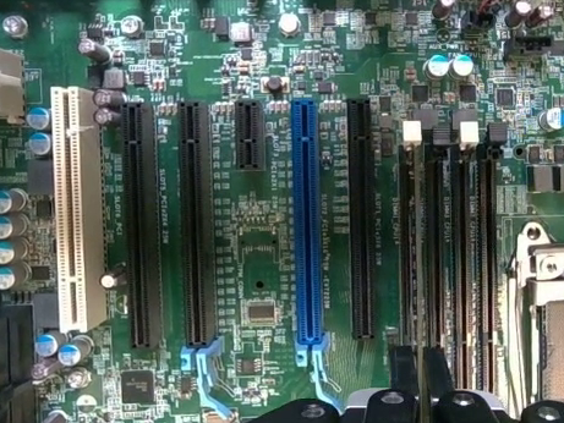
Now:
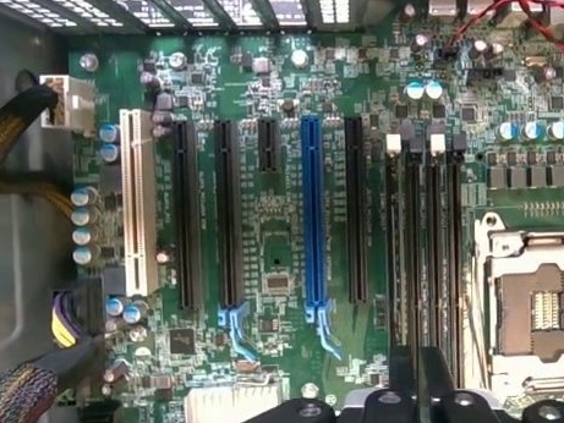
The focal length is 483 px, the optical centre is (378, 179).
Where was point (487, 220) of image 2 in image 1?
[528, 232]
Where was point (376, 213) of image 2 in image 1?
[387, 223]
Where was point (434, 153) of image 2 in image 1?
[464, 146]
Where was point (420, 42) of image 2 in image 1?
[446, 2]
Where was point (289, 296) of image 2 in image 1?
[275, 329]
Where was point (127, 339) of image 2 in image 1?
[66, 384]
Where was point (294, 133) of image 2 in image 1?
[282, 120]
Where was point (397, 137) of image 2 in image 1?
[416, 125]
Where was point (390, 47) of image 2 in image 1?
[406, 10]
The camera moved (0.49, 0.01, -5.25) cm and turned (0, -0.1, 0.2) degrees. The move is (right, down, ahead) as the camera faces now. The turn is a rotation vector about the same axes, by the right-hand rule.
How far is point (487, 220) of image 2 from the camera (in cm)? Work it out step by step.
Same point in image 1: (528, 232)
Lens distortion: small
With the camera's turn undone = (528, 232) rotated by (0, 0.1, -0.2) degrees = (529, 232)
Shift in x = 529 - 487 = 42 px
Pixels from centre = 529 - 378 = 151 px
Depth = (focal length * move right - pixels from centre * move ahead) / shift = (483 * 0.49 - 151 * (-5.25)) / 42 = (236.67 - (-792.75)) / 42 = 1029.42 / 42 = 24.5 cm
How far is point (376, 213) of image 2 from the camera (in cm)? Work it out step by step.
Same point in image 1: (387, 223)
Lens distortion: small
With the camera's turn undone = (387, 223) rotated by (0, 0.1, -0.2) degrees = (388, 223)
Shift in x = 388 - 376 = 12 px
Pixels from centre = 388 - 378 = 10 px
Depth = (focal length * move right - pixels from centre * move ahead) / shift = (483 * 0.49 - 10 * (-5.25)) / 12 = (236.67 - (-52.5)) / 12 = 289.17 / 12 = 24.1 cm
